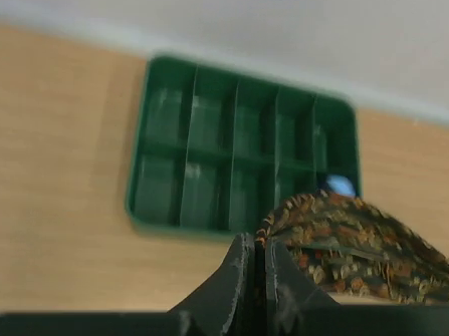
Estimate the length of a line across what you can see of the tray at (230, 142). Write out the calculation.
Actual size ≈ 30.3 cm
Edge pixels: (135, 139), (359, 173)
Size in the image = √((359 - 135)² + (173 - 139)²) = 227 px
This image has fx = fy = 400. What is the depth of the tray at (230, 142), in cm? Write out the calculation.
Distance from the camera = focal length × actual size / size in the image = 400 × 30.3 / 227 = 53.4 cm
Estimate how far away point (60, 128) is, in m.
0.52
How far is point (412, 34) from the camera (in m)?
0.58
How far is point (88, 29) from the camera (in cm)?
56.6
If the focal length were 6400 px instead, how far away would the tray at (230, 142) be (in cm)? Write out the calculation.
Distance from the camera = focal length × actual size / size in the image = 6400 × 30.3 / 227 = 854.3 cm
